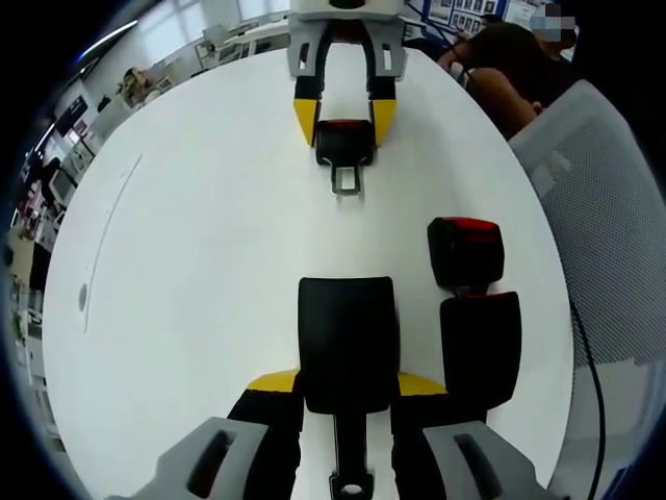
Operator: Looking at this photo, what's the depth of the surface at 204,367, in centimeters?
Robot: Approximately 12.9 cm.
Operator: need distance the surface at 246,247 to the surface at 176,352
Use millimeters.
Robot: Approximately 108 mm.
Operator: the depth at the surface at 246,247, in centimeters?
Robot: Approximately 16.0 cm.
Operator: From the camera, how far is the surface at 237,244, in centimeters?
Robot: Approximately 16.1 cm.
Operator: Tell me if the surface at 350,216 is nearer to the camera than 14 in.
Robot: Yes.
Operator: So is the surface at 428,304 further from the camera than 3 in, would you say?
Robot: Yes.
